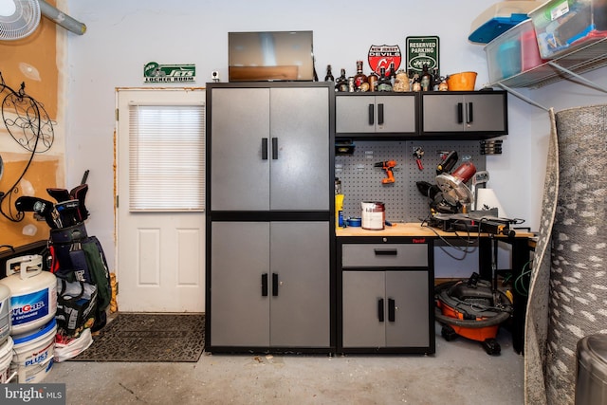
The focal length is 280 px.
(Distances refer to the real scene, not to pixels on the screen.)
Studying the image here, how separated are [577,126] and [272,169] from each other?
5.24ft

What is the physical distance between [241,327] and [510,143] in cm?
280

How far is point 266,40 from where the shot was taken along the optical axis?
6.60 ft

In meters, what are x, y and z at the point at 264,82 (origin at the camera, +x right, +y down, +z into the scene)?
(-0.28, -0.86, 2.01)

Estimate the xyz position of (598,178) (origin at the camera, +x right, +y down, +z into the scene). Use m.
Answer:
(1.15, -0.09, 1.09)

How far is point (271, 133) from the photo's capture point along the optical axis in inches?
79.0

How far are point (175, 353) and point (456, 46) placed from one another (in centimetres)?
347

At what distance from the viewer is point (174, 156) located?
263 cm

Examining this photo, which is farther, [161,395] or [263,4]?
[263,4]

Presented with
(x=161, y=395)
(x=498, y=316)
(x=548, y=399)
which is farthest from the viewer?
(x=498, y=316)

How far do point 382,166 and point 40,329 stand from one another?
2.72 metres

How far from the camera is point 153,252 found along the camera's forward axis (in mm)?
2684

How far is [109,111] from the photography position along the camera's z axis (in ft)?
8.70

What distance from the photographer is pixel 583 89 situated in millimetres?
2068

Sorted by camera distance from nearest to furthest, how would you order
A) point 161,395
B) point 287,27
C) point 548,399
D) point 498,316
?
point 548,399
point 161,395
point 498,316
point 287,27

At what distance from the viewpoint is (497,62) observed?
7.27 ft

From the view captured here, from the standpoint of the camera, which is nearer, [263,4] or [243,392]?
[243,392]

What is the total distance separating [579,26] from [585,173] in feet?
3.54

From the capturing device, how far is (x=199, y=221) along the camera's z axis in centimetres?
268

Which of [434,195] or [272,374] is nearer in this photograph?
[272,374]

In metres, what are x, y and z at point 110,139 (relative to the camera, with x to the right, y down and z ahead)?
(-1.83, -0.59, 2.66)

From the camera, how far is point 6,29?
180 centimetres

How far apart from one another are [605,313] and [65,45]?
13.7ft
